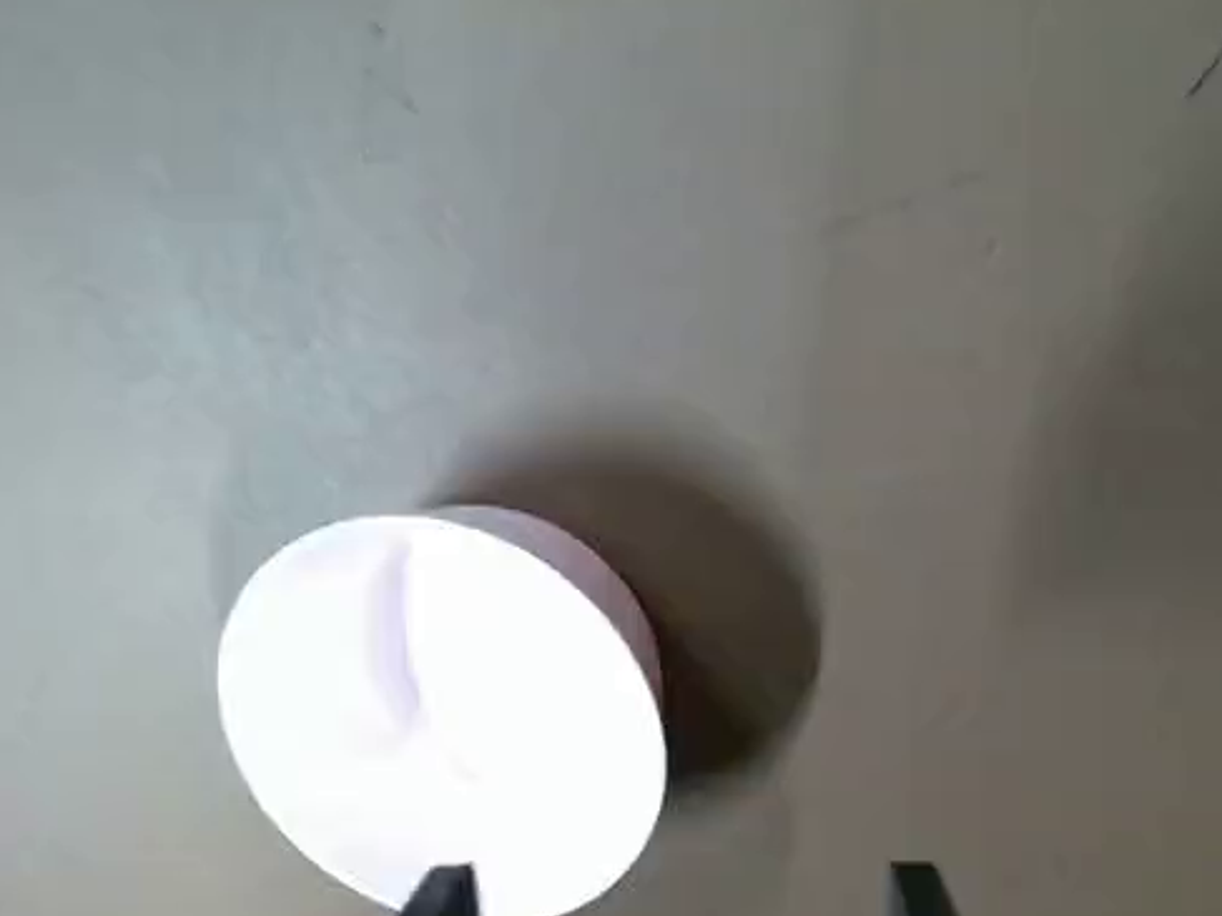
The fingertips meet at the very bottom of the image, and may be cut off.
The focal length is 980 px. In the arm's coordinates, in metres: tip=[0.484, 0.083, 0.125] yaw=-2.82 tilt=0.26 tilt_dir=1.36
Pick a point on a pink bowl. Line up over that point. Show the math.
Pink bowl: pixel (440, 713)
Where the gripper would land: (772, 605)
Offset right in the picture ≈ -0.102 m
Offset up in the picture ≈ -0.042 m
Picture right, in the arm's axes = (cos(yaw), sin(yaw)) = (cos(-2.82), sin(-2.82)) = (-0.949, -0.316)
Picture up, in the arm's axes = (-sin(yaw), cos(yaw)) = (0.316, -0.949)
Move = offset right × picture right + offset up × picture up = -0.102 × (-0.949, -0.316) + (-0.042) × (0.316, -0.949) = (0.084, 0.072) m
New position = tip + move = (0.484, 0.083) + (0.084, 0.072) = (0.568, 0.155) m
Length of the move = √(0.084² + 0.072²) = 0.111 m
Already lined up (within 0.02 m)? 0.111 ≥ 0.02, so no
